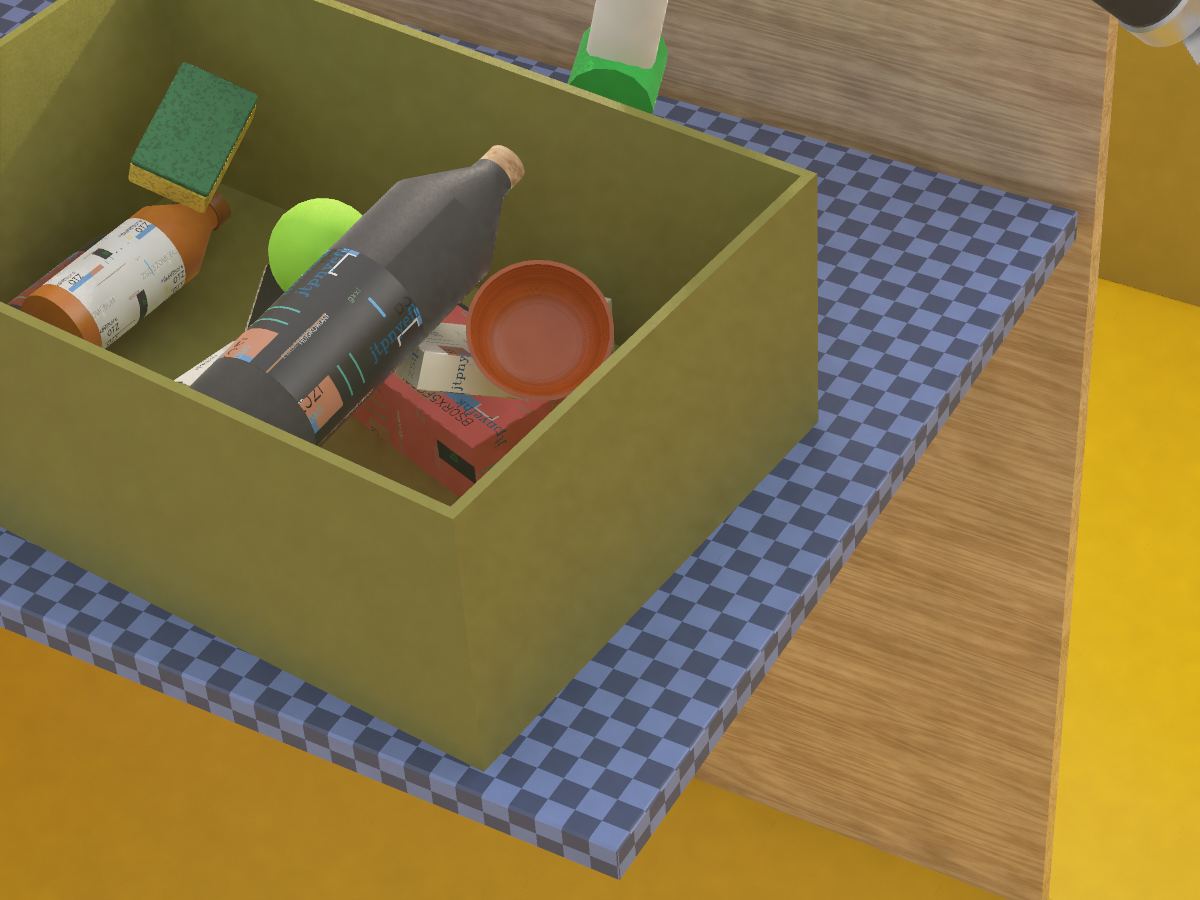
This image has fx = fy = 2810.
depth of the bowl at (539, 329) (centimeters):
191
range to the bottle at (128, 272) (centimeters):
205
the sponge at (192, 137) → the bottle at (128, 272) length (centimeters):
12
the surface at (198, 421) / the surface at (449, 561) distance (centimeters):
20
